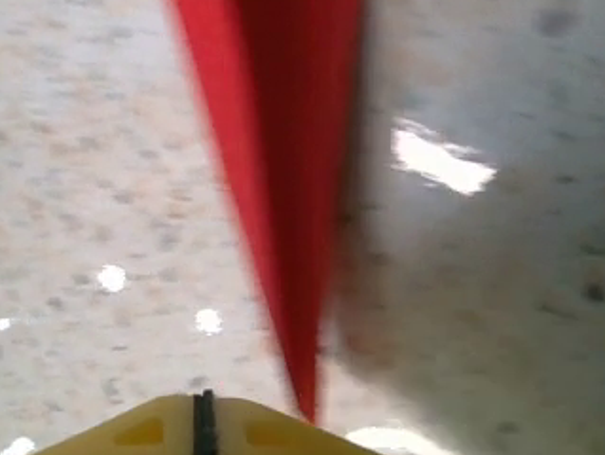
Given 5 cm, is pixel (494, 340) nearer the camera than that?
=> Nope.
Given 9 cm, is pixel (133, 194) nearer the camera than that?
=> Nope.
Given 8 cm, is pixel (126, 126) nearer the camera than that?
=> Nope.
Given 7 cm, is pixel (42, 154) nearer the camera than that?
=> Nope.
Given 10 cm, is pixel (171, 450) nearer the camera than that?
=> Yep.
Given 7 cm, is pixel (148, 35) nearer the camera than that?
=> Nope.
